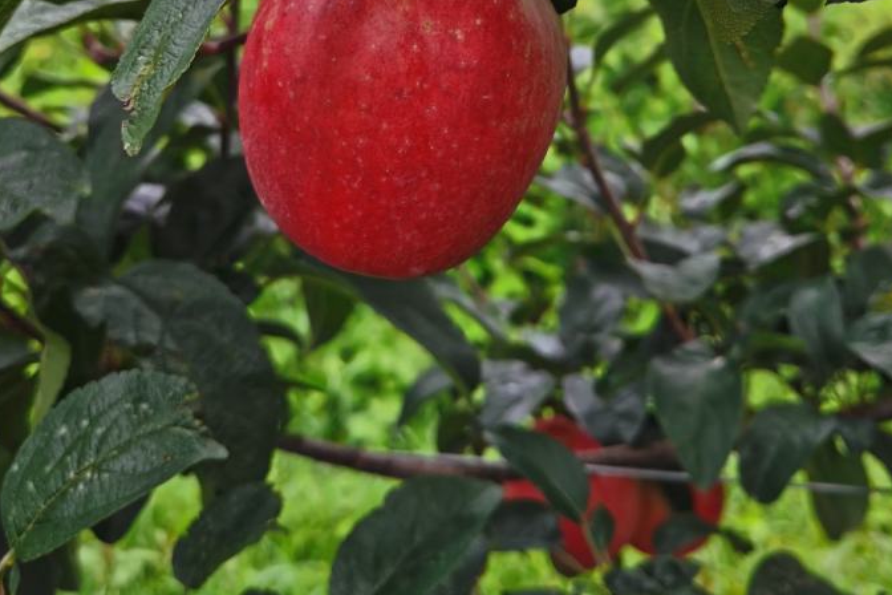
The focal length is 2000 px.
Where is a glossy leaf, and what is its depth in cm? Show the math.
Position in the image: (100, 456)
Edge pixels: (4, 523), (190, 391)
Apparent size = sqrt((190 - 4)^2 + (523 - 391)^2) = 228 px
Real size ≈ 6.0 cm
Distance = focal length * real size / apparent size = 2000 * 6.0 / 228 = 52.6 cm
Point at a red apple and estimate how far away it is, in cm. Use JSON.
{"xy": [397, 97], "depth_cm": 48.2}
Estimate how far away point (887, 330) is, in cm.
73.7
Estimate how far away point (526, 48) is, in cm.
49.4
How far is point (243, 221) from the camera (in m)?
0.738
